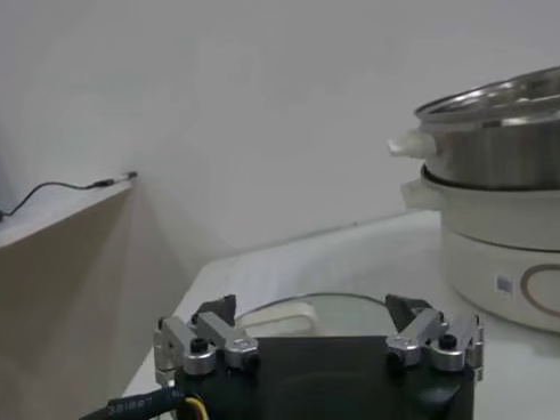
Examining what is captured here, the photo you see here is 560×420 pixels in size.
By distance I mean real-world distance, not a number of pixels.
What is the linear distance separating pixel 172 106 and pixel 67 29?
23.9 centimetres

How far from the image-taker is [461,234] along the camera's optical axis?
382mm

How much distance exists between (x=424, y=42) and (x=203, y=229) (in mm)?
558

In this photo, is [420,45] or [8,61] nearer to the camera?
[420,45]

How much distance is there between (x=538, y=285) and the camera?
318mm

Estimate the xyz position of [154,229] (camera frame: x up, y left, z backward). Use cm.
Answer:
(-4.3, 26.7, -80.8)

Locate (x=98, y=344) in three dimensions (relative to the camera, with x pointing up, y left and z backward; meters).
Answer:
(-0.320, 0.433, -0.900)

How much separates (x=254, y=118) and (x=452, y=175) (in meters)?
0.446

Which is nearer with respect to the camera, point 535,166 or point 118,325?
point 535,166

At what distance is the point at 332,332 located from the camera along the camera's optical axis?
0.439 meters

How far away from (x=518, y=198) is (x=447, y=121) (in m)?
0.093

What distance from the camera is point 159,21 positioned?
69.8 centimetres

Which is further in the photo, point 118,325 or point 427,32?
point 118,325

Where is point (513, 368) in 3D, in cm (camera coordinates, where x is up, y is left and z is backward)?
(-13.8, -20.4, -31.6)

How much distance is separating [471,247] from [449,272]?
0.234 ft

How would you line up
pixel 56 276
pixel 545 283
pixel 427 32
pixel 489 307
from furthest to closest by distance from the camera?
pixel 56 276 > pixel 427 32 > pixel 489 307 > pixel 545 283

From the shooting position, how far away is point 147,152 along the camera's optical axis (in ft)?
2.509

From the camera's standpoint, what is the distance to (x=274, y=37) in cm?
68.5

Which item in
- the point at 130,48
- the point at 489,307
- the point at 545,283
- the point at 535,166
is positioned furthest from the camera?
the point at 130,48

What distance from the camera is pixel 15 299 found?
2.913 ft

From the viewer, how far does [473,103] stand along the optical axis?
0.487m

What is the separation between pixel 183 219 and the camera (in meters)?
0.795

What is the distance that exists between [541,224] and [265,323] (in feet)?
0.865
